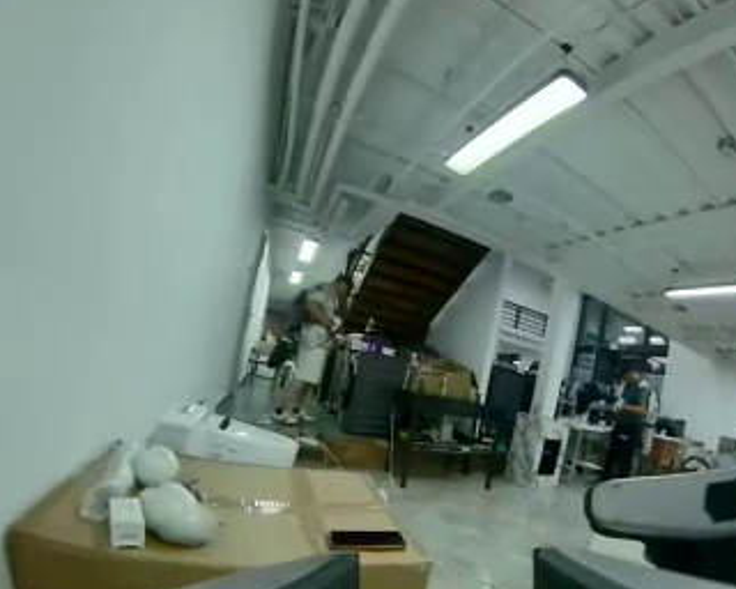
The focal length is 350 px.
Ranking pixel column 348, row 482 and pixel column 422, row 136 by depth, the farther comes out as pixel column 422, row 136.
Pixel column 341, row 136 lies at roughly 2.54 m from the camera.
Pixel column 431, row 224 is at a depth of 4.00 m.
Pixel column 267, row 155 and pixel column 465, row 429 differ in depth, and the closer of them is pixel column 267, row 155.
